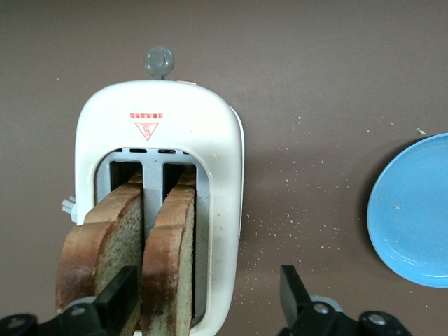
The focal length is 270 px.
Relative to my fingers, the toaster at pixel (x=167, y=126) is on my left.
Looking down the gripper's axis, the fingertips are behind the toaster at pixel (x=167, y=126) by 3.9 cm.
